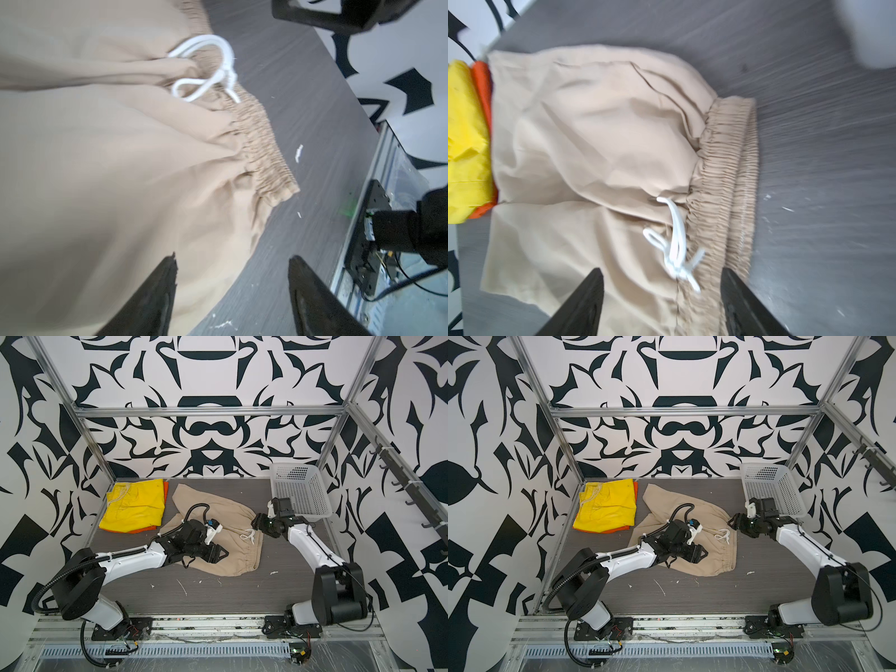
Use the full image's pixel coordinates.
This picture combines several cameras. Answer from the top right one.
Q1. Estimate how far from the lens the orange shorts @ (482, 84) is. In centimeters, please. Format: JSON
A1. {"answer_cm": 39}

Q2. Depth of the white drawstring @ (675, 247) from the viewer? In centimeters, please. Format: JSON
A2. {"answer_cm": 16}

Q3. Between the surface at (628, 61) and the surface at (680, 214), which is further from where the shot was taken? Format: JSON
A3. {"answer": "surface at (628, 61)"}

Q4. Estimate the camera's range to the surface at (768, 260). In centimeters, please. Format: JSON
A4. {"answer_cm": 17}

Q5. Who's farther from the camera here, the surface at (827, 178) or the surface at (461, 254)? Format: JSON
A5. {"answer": "surface at (461, 254)"}

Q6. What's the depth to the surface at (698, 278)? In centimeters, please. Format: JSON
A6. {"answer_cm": 17}

